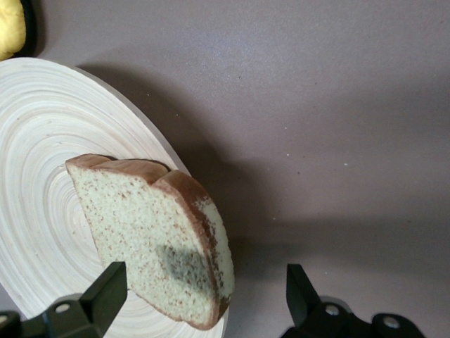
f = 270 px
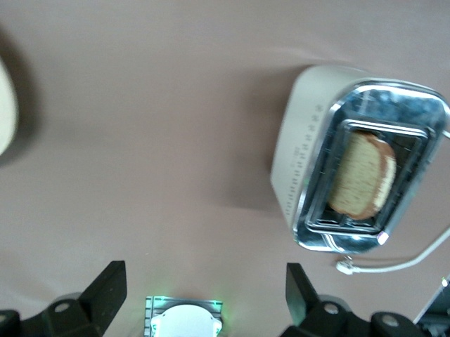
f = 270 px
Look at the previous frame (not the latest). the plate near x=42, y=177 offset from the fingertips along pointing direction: 0.094 meters
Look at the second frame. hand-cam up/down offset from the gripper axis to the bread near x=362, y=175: 0.034 meters up
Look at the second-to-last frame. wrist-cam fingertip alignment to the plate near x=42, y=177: 0.160 meters to the left / 0.043 meters up
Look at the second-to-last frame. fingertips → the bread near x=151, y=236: 0.040 meters
